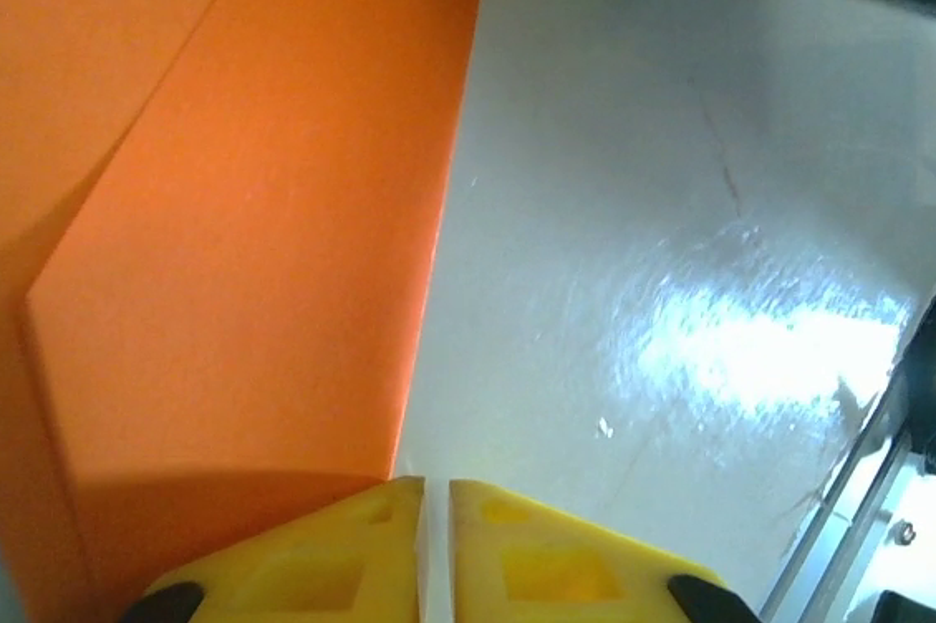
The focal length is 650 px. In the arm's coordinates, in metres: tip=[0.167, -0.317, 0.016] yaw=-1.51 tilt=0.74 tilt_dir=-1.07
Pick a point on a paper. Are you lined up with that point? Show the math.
Paper: pixel (222, 239)
Spot straight below the gripper: (421, 505)
Offset right in the picture ≈ -0.028 m
Offset up in the picture ≈ 0.042 m
Picture right, in the arm's axes = (cos(yaw), sin(yaw)) = (cos(-1.51), sin(-1.51)) = (0.061, -0.998)
Picture up, in the arm's axes = (-sin(yaw), cos(yaw)) = (0.998, 0.061)
Move = offset right × picture right + offset up × picture up = -0.028 × (0.061, -0.998) + 0.042 × (0.998, 0.061) = (0.040, 0.031) m
Goal = tip + move = (0.167, -0.317) + (0.040, 0.031) = (0.207, -0.286) m
Length of the move = √(0.040² + 0.031²) = 0.051 m
Lined up (within 0.02 m)? 0.051 ≥ 0.02, so no
